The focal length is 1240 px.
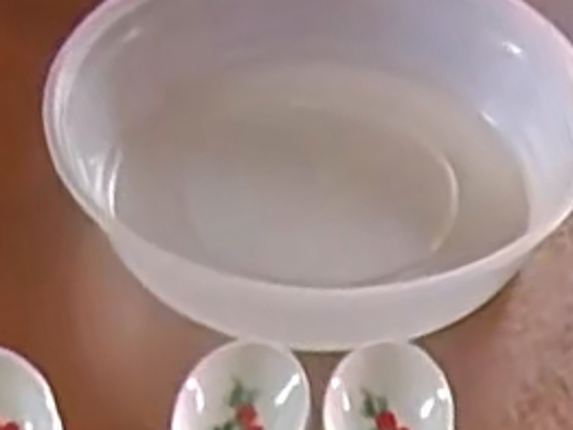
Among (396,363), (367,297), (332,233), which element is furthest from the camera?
(332,233)

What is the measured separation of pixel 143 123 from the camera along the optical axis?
1.930ft

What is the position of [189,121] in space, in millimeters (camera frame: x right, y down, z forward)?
(-45, -44, 595)

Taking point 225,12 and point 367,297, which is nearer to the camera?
point 367,297

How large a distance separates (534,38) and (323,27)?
10.2cm

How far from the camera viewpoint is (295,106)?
60.3cm

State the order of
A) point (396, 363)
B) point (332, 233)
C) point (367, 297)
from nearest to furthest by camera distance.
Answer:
point (396, 363) < point (367, 297) < point (332, 233)

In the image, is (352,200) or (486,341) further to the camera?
(352,200)

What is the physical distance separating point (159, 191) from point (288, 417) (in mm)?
160

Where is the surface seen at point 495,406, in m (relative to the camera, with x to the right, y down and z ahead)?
(0.087, 0.080, 0.511)

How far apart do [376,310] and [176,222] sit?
4.35 inches

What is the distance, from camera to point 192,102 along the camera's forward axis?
596 millimetres

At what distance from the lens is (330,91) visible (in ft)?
1.986

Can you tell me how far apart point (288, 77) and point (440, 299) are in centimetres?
14.2

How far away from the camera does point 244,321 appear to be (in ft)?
1.700

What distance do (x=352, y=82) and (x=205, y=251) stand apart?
0.364 feet

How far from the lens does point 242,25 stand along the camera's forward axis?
1.972ft

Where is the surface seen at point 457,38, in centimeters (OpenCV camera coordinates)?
(8.4, -8.7, 60.6)

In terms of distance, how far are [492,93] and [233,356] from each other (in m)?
0.211

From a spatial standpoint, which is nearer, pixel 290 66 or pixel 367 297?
pixel 367 297

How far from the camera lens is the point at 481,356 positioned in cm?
52.9

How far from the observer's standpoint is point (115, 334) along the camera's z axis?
0.587 metres

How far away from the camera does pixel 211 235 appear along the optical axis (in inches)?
22.80
